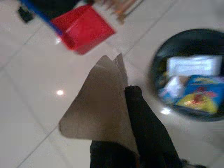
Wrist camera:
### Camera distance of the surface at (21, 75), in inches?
32.4 inches

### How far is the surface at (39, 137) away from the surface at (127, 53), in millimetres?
595 millimetres

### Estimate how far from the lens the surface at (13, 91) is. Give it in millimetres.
817 millimetres

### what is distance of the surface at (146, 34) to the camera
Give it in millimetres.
673 millimetres

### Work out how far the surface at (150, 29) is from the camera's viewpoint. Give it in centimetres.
67.2 centimetres

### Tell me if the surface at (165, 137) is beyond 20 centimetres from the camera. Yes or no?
no

